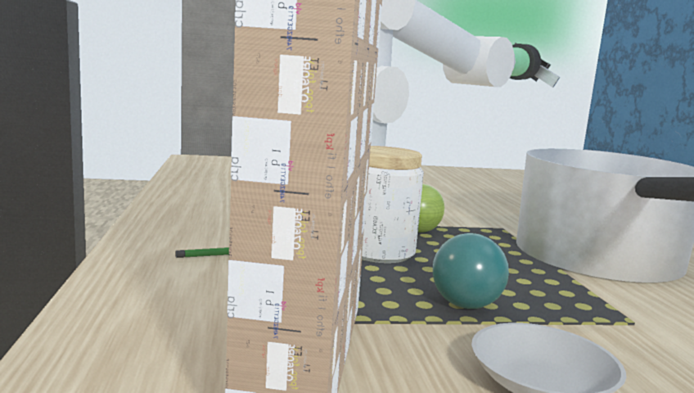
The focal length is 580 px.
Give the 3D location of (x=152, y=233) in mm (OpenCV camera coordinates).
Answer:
(-227, 43, 674)

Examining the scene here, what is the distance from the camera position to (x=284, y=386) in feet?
0.995

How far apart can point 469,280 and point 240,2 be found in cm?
31.1

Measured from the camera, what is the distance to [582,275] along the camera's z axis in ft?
2.091

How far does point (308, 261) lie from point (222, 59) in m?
1.896

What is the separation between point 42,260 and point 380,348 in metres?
1.396

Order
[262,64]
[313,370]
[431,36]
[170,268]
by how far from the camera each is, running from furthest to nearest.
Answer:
1. [431,36]
2. [170,268]
3. [313,370]
4. [262,64]

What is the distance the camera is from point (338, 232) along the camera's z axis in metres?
0.282

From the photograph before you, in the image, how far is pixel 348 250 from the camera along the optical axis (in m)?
0.346

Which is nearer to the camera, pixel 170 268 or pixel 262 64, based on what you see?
pixel 262 64

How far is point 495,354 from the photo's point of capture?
0.424 meters

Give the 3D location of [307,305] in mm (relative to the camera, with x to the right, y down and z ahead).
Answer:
(-20, 55, 292)

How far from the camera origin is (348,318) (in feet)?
1.303

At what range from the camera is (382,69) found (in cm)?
72.2

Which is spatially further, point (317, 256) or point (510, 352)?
point (510, 352)

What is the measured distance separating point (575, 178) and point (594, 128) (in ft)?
2.570

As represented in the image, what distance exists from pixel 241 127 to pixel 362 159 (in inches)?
5.00

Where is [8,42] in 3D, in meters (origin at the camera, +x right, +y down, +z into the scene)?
(-0.830, -0.376, 1.416)

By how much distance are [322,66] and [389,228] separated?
359 millimetres

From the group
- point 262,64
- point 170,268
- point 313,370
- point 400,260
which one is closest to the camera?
point 262,64

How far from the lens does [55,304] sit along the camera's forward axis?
1.555 ft

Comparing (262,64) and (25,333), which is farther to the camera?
(25,333)

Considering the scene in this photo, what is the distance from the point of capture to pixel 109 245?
2.049 ft
